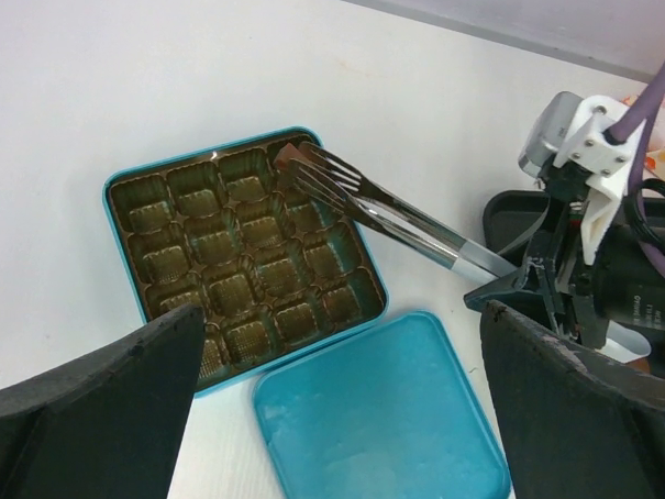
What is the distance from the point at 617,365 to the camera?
93 mm

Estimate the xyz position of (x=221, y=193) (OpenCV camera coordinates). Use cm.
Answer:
(-9.5, -4.7, 41.0)

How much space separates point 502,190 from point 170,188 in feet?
1.10

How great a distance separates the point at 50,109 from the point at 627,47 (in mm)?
668

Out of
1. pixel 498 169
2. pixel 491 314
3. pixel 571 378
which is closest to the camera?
pixel 571 378

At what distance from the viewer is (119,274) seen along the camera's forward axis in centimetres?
40.3

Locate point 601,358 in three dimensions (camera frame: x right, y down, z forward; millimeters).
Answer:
(56, 23, 96)

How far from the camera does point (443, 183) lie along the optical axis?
49.4cm

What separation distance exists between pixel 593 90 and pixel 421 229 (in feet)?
1.30

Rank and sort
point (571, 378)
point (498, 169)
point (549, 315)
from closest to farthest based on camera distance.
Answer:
point (571, 378) → point (549, 315) → point (498, 169)

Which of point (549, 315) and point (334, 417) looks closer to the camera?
point (549, 315)

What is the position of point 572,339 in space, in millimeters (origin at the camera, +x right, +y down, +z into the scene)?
(148, 55, 287)

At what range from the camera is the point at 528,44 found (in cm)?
58.6

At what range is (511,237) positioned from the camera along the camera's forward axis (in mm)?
491

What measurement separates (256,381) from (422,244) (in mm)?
181

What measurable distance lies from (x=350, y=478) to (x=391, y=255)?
0.20 m

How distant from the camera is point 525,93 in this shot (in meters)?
0.56

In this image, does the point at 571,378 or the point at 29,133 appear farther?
the point at 29,133

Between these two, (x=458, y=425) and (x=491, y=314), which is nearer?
(x=491, y=314)

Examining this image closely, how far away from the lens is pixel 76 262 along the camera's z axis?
39.9cm

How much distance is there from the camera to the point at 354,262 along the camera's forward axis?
0.41 meters

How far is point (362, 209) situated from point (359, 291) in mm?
87

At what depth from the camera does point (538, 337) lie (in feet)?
0.35
